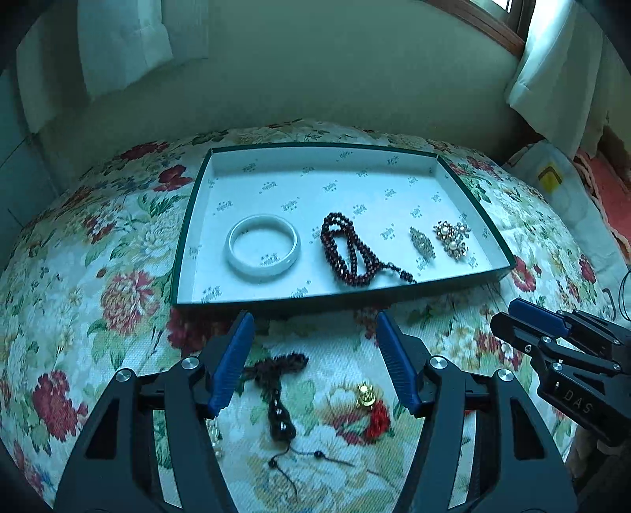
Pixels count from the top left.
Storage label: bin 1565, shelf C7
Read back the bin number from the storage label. The bin number is 1565.
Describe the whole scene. A shallow white tray with a dark rim sits on a floral cloth, holding a pale bangle, a dark beaded strand and two sparkly ornaments. In front of it lie a dark beaded item with a cord and a small red and gold charm. Black gripper jaws with blue pads reach in from the bottom, and another black and blue gripper is visible at the right.
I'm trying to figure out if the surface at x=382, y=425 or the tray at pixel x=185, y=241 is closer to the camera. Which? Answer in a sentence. Of the surface at x=382, y=425 and the tray at pixel x=185, y=241, the one in front from the camera's view is the surface at x=382, y=425.
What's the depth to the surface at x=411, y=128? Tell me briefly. The depth of the surface at x=411, y=128 is 54.4 centimetres.
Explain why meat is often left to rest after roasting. Resting lets the juices settle back through the meat so that less runs out when it is sliced.
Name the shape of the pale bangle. A round ring.
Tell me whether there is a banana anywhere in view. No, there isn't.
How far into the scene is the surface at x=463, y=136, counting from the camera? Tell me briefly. The surface at x=463, y=136 is at a depth of 57.2 centimetres.
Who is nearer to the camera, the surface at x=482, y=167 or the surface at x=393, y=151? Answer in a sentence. In this photo, of the surface at x=482, y=167 and the surface at x=393, y=151, the one closer to the camera is the surface at x=393, y=151.
